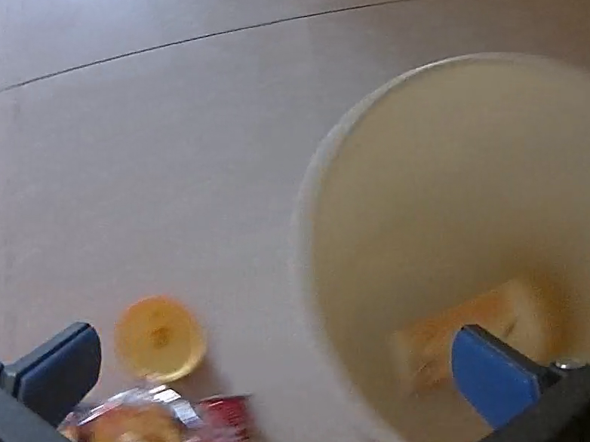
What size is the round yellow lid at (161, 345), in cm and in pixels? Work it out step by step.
Actual size ≈ 8.1 cm
Opposite edges: (135, 303), (182, 378)
Size in the image = √((182 − 135)² + (378 − 303)²) = 89 px
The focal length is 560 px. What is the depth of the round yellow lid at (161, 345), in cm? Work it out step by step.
Depth = focal length × actual size / size in the image = 560 × 8.1 / 89 = 51.0 cm
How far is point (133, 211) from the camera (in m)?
0.576
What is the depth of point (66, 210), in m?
0.582
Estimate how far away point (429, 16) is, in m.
0.669
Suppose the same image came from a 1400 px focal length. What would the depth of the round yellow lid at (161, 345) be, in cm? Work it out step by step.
Depth = focal length × actual size / size in the image = 1400 × 8.1 / 89 = 127.4 cm
